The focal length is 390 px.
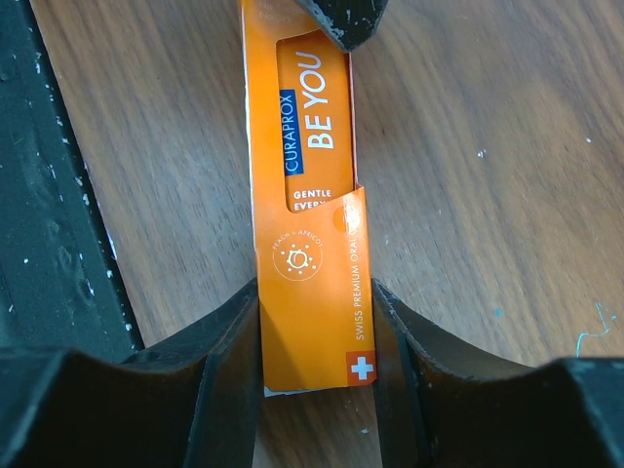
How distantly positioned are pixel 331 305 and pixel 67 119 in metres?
0.134

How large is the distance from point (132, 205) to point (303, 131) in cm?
7.9

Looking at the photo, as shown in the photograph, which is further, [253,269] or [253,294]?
[253,269]

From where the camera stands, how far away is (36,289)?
0.149m

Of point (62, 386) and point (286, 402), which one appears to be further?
point (286, 402)

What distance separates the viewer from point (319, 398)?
15.0 centimetres

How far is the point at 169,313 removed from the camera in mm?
151

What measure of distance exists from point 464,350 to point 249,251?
9.7 centimetres

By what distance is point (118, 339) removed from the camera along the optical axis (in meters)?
0.148

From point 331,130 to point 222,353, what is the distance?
8.5 centimetres

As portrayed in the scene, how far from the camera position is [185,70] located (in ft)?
0.524

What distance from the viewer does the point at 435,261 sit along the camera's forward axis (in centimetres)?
15.5

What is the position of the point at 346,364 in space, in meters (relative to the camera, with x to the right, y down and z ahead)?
(0.008, 0.038, 0.116)

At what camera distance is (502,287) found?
0.507ft

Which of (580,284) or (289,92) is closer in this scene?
(289,92)

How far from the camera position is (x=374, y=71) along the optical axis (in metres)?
0.161

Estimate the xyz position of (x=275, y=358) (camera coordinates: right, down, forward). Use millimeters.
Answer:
(-14, 36, 117)

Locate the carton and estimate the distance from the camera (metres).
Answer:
(307,224), 0.122 metres
